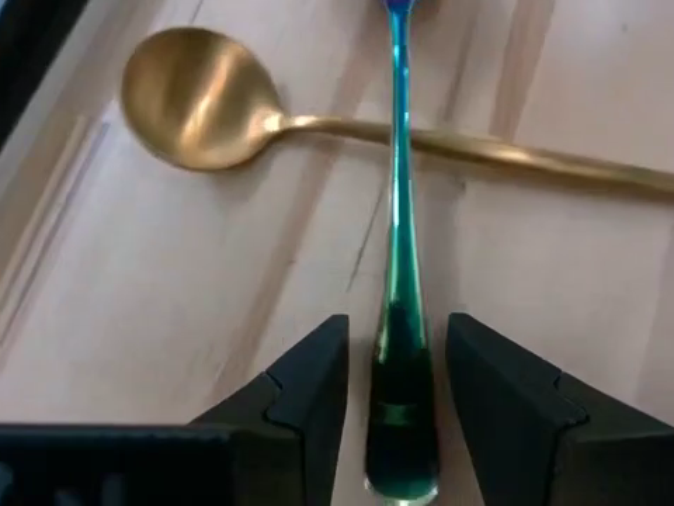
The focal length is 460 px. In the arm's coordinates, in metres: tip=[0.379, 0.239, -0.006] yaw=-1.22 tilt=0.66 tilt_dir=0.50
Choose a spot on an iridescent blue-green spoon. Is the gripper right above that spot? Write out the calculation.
Iridescent blue-green spoon: at (398, 267)
Spot straight below the gripper: (406, 337)
Error right in the image: about -0.001 m
Error up in the image: about 0.015 m
Image right, in the arm's axes = (cos(yaw), sin(yaw)) = (cos(-1.22), sin(-1.22)) = (0.344, -0.939)
Image up, in the arm's axes = (-sin(yaw), cos(yaw)) = (0.939, 0.344)
Move = error right * image right + error up * image up = -0.001 * (0.344, -0.939) + 0.015 * (0.939, 0.344) = (0.014, 0.006) m
Goal = tip + move = (0.379, 0.239) + (0.014, 0.006) = (0.393, 0.245) m
Distance to move = sqrt(0.014^2 + 0.006^2) = 0.015 m
Lined up (within 0.02 m)? 0.015 < 0.02, so yes
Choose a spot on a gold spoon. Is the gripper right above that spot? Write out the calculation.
Gold spoon: at (375, 134)
Spot straight below the gripper: (406, 337)
Error right in the image: about -0.006 m
Error up in the image: about 0.053 m
Image right, in the arm's axes = (cos(yaw), sin(yaw)) = (cos(-1.22), sin(-1.22)) = (0.344, -0.939)
Image up, in the arm's axes = (-sin(yaw), cos(yaw)) = (0.939, 0.344)
Move = error right * image right + error up * image up = -0.006 * (0.344, -0.939) + 0.053 * (0.939, 0.344) = (0.048, 0.024) m
Goal = tip + move = (0.379, 0.239) + (0.048, 0.024) = (0.427, 0.263) m
Distance to move = sqrt(0.048^2 + 0.024^2) = 0.054 m
Lined up (within 0.02 m)? 0.054 >= 0.02, so no
